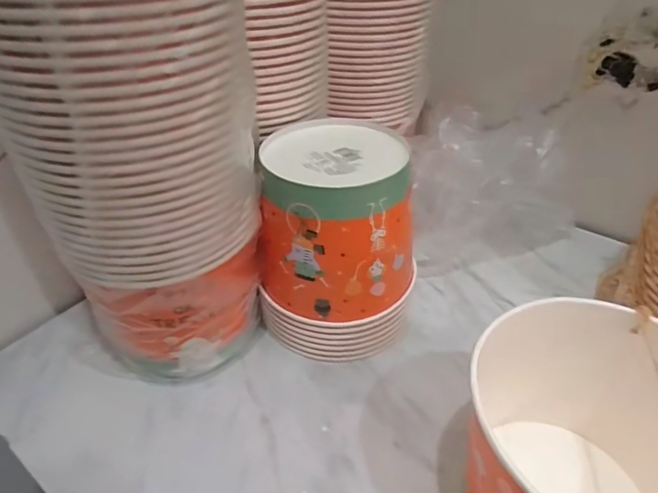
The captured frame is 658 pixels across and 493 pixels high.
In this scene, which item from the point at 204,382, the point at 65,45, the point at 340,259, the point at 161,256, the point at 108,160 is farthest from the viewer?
the point at 204,382

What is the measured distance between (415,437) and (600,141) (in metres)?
0.41

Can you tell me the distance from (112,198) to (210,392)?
21.4cm

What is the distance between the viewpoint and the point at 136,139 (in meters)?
0.28

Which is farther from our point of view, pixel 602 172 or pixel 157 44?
pixel 602 172

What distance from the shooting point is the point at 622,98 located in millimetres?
517

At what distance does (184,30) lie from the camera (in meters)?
0.25

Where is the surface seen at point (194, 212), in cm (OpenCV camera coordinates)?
(-9.7, -2.4, 33.2)

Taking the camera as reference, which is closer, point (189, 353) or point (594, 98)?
point (189, 353)

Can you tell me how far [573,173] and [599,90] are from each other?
0.10 m

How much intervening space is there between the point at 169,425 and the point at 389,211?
26.7cm

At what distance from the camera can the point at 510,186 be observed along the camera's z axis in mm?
489

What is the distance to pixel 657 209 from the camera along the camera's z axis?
0.42m

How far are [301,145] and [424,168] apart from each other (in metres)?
0.20

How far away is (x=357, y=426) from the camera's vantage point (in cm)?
39.5

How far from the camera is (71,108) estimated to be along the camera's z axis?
0.25 metres

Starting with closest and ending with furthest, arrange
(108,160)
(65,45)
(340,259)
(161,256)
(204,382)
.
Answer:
(65,45), (108,160), (161,256), (340,259), (204,382)

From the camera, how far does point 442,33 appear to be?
25.62 inches

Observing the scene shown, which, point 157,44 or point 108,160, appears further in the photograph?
point 108,160

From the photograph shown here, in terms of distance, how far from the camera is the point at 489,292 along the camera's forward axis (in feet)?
1.70

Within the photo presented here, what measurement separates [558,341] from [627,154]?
319 mm

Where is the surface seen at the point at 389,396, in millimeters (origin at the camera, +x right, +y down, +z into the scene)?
(54, 135, 416)

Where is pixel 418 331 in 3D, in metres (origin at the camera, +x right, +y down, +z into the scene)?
(0.092, 0.087, 0.476)
